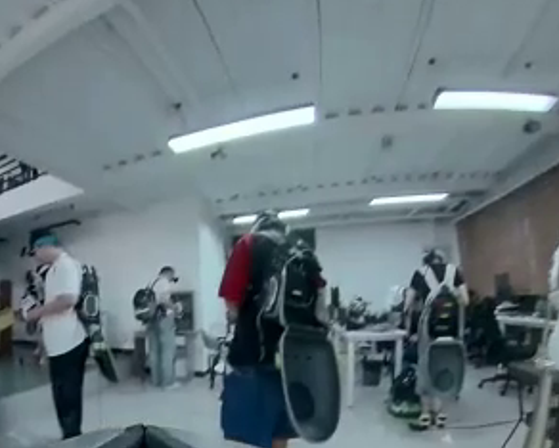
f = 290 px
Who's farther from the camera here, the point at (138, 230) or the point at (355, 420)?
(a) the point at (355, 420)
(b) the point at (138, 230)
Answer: b
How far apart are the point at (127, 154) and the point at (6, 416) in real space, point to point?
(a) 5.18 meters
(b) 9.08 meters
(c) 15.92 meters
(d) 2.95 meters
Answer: d
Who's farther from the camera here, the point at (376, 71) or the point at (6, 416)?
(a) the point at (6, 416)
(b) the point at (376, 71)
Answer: b
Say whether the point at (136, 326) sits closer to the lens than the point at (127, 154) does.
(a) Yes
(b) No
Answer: b
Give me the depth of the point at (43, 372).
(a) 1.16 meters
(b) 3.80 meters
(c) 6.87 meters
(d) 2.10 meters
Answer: d
